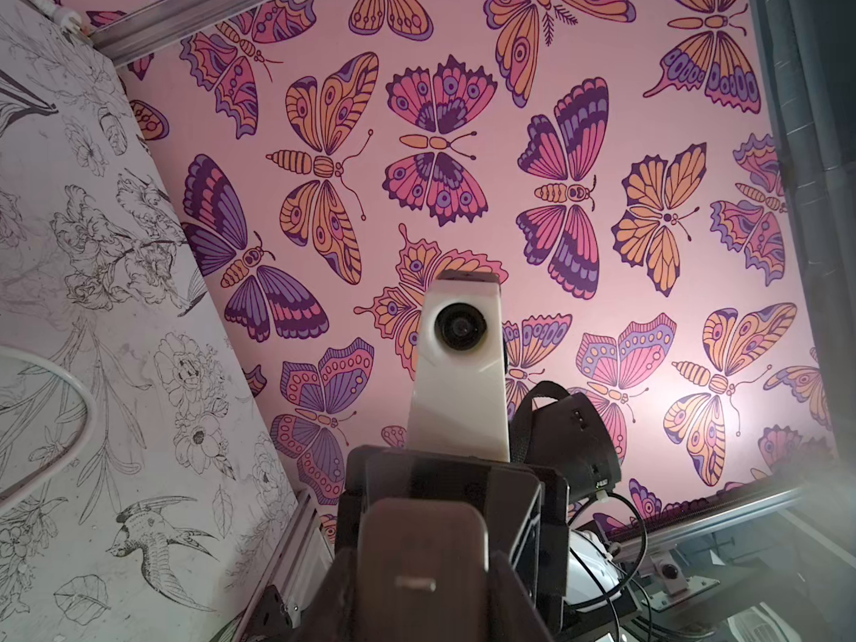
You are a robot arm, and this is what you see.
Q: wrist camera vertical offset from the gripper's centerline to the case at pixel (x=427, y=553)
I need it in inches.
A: About 0.6 inches up.
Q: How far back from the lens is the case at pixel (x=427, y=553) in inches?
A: Somewhere near 3.2 inches.
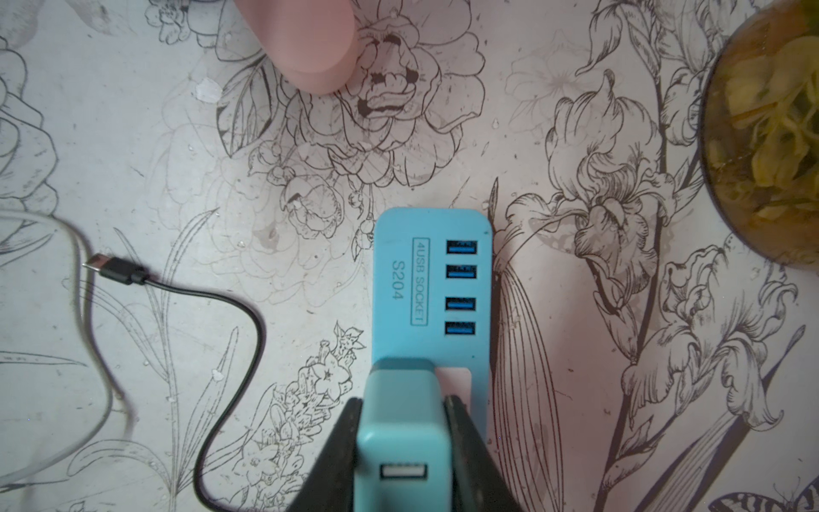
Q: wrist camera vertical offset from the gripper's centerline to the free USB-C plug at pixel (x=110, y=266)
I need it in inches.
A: About 0.9 inches up.
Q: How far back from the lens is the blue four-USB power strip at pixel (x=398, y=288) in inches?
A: Somewhere near 4.5 inches.
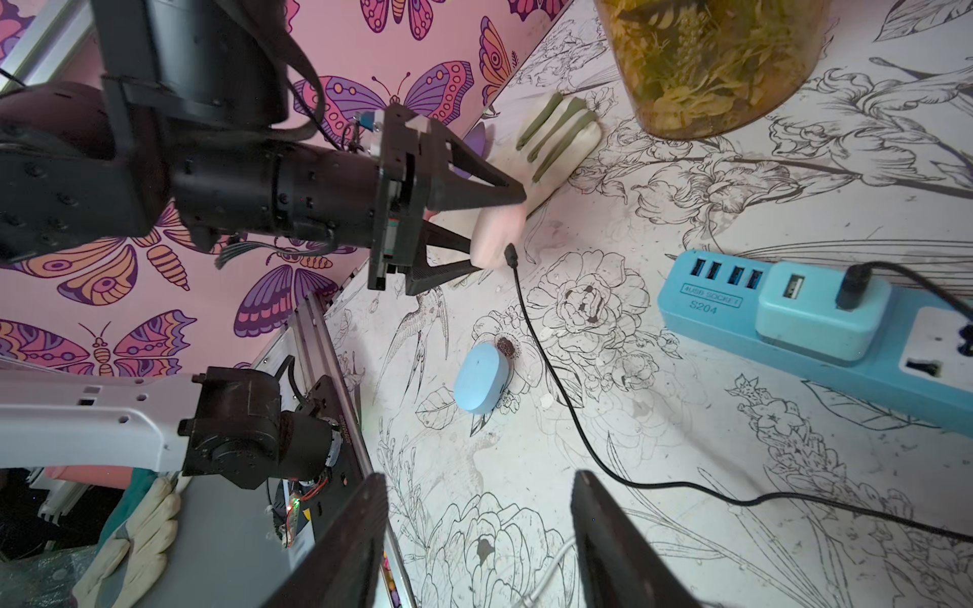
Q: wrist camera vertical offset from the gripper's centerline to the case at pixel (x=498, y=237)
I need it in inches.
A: About 0.6 inches up.
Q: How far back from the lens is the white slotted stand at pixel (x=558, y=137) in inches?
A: Somewhere near 15.7 inches.
